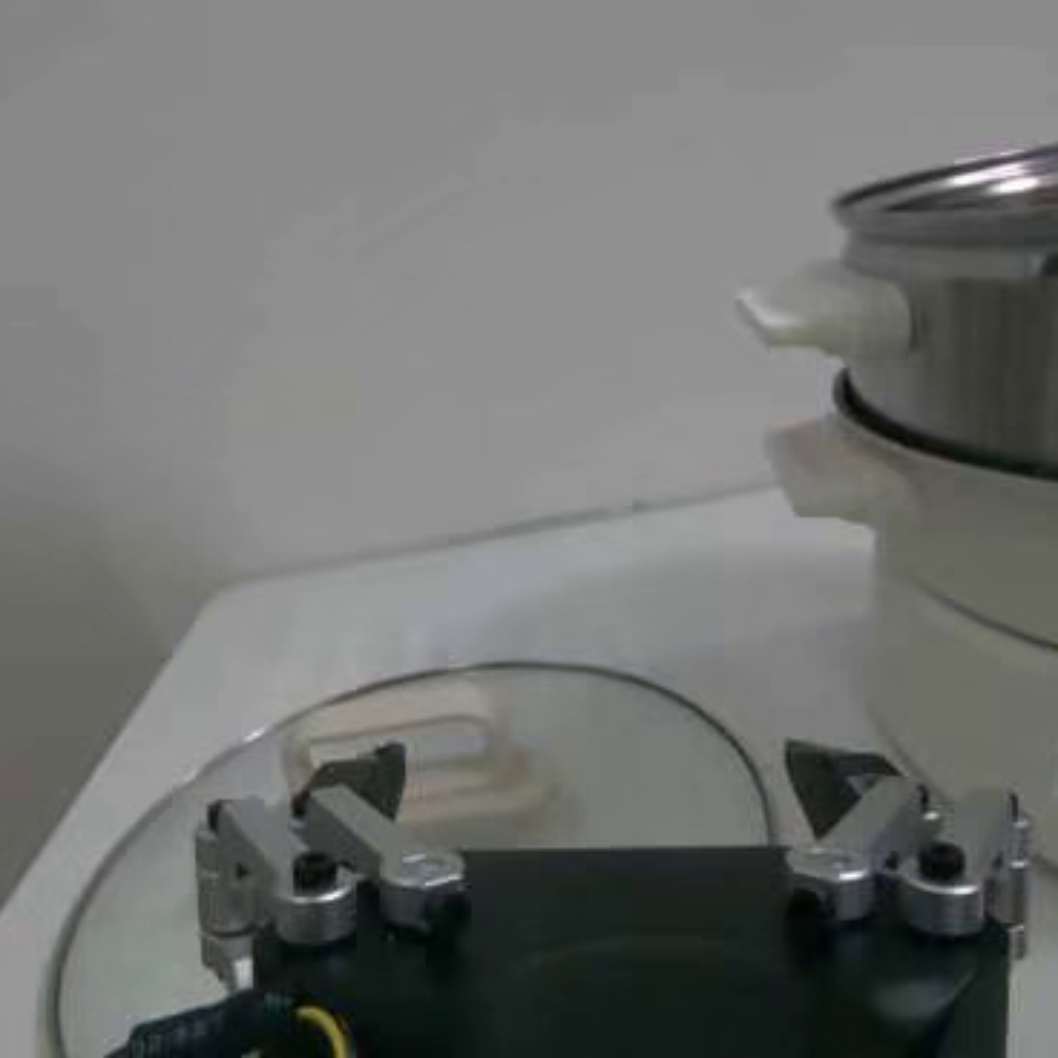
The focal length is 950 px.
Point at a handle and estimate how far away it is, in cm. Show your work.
Position in the image: (832, 309)
Edges: (740, 309), (909, 309)
Apparent size = 909 - 740 = 169 px
Physical size ≈ 5.7 cm
Distance from the camera = focal length × physical size / apparent size = 950 × 5.7 / 169 = 32.0 cm
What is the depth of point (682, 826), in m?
0.372
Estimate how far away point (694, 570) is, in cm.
59.4
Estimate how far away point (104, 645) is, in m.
0.709
